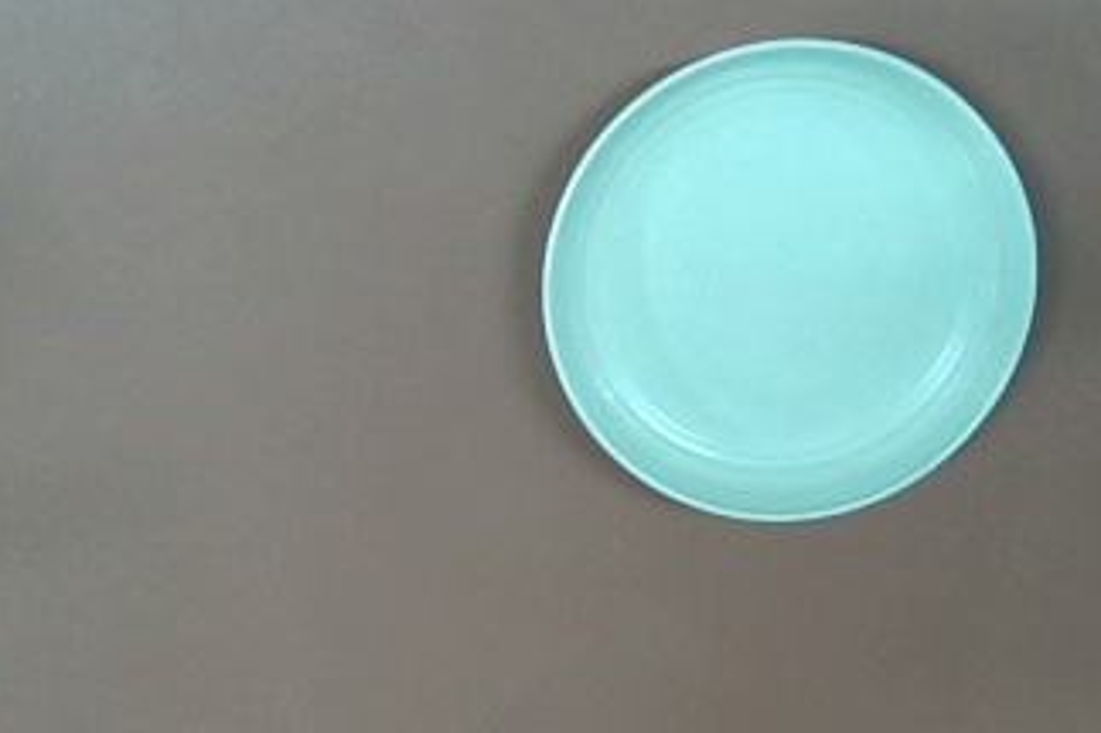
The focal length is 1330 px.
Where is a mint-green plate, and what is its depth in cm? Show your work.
Location: (789, 257)
Endpoints: (547, 281), (1034, 281)
Apparent size = 1034 - 547 = 487 px
Physical size ≈ 19.6 cm
Depth = focal length · physical size / apparent size = 1330 · 19.6 / 487 = 53.5 cm
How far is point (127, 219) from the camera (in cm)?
55.9
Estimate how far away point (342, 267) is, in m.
0.56
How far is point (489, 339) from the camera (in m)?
0.57
